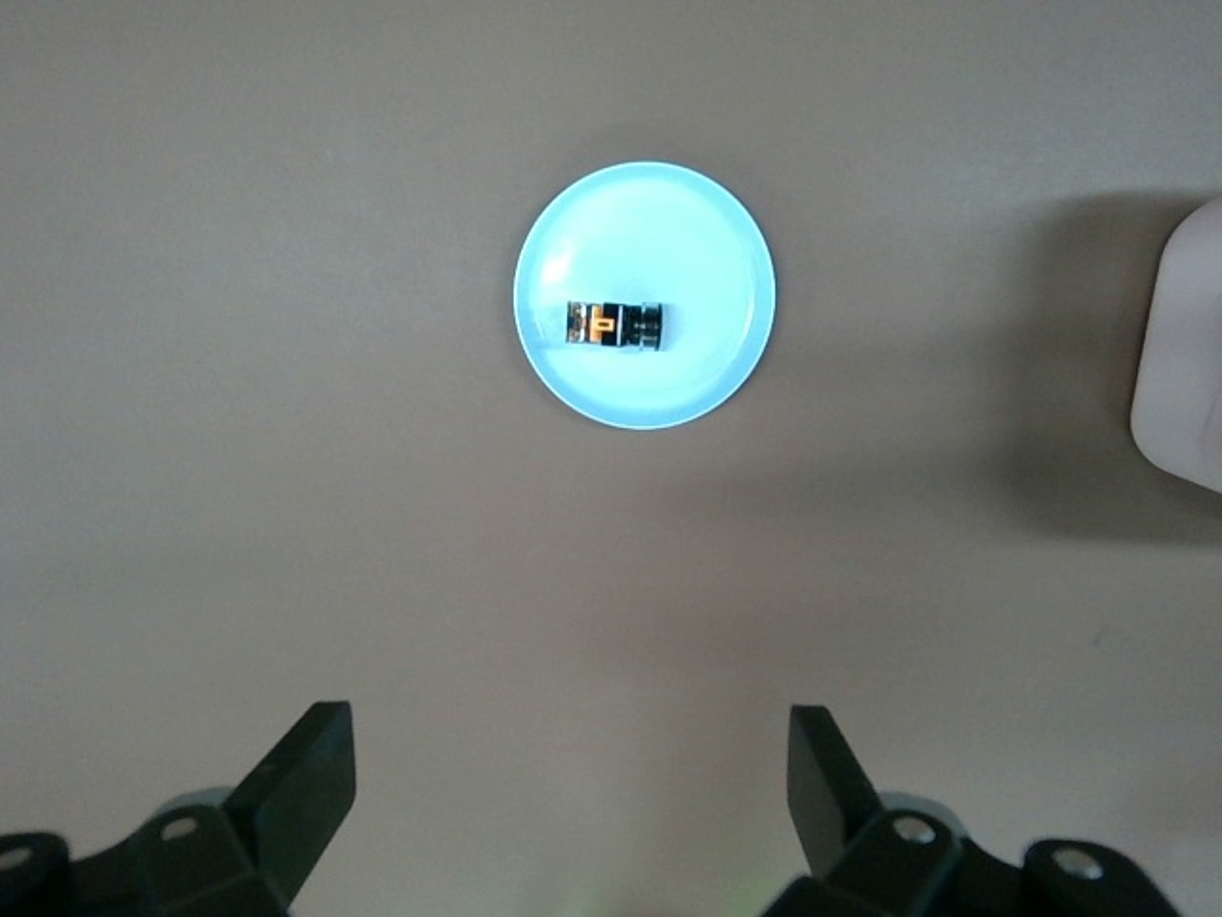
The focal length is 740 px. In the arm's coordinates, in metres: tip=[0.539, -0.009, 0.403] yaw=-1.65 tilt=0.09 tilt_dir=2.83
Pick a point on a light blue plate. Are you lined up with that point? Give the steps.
Light blue plate: at (638, 234)
Spot straight below the gripper: (615, 451)
Gap right in the picture ~ 0.020 m
Gap up in the picture ~ 0.159 m
Picture right, in the arm's axes = (cos(yaw), sin(yaw)) = (cos(-1.65), sin(-1.65)) = (-0.079, -0.997)
Picture up, in the arm's axes = (-sin(yaw), cos(yaw)) = (0.997, -0.079)
Move = gap right * picture right + gap up * picture up = 0.020 * (-0.079, -0.997) + 0.159 * (0.997, -0.079) = (0.157, -0.033) m
Target = tip + move = (0.539, -0.009) + (0.157, -0.033) = (0.696, -0.042) m
Distance to move = sqrt(0.157**2 + (-0.033)**2) = 0.160 m
Lined up (within 0.02 m)? 0.160 >= 0.02, so no
